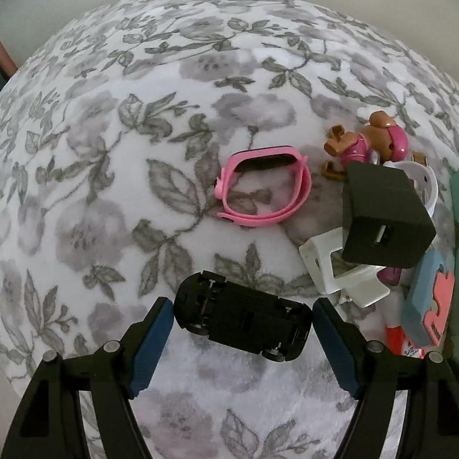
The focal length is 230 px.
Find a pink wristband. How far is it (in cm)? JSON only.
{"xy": [253, 160], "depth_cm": 14.2}
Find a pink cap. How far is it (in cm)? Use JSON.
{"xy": [398, 136], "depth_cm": 12.8}
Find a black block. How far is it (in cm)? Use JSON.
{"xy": [388, 226], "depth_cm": 8.2}
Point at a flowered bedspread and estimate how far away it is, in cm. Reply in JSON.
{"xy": [80, 209], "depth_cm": 15.2}
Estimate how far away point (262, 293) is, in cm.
11.7
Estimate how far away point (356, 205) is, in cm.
8.8
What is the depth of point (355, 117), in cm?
16.9
